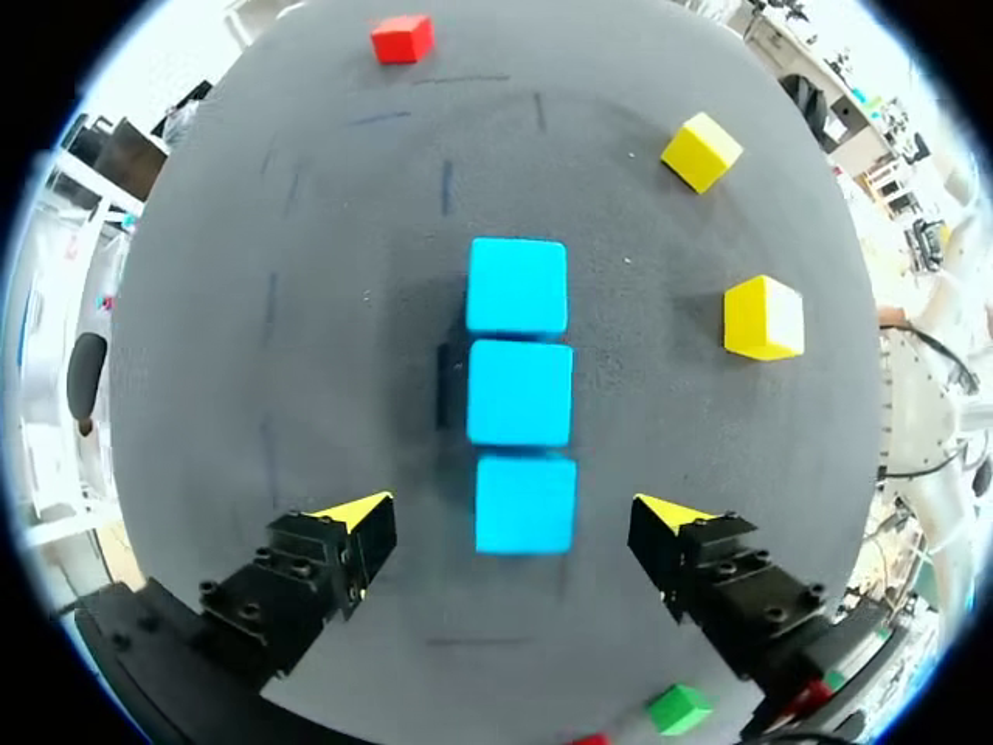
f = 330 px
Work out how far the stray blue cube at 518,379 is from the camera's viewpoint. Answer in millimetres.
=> 95 mm.
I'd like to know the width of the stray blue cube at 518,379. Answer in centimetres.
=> 3.0 cm.
